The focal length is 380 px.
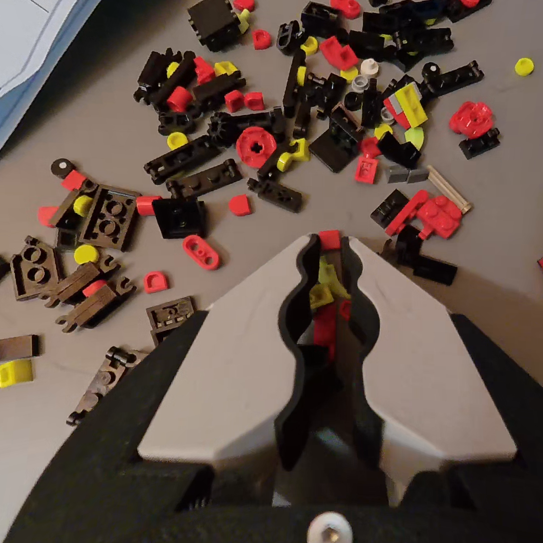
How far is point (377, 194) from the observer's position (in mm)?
156

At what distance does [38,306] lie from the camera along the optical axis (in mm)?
159

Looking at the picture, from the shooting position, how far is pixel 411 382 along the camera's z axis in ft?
0.239

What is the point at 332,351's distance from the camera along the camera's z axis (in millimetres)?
140

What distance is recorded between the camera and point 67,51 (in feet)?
0.602

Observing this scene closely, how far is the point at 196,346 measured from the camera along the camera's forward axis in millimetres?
89

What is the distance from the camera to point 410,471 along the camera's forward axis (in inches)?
2.57

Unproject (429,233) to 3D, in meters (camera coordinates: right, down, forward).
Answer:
(0.064, -0.015, 0.143)

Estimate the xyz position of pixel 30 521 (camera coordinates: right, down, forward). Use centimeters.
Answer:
(-3.4, 3.6, 6.2)

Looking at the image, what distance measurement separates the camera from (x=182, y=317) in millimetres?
152

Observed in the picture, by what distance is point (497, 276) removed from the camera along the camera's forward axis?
0.143 m
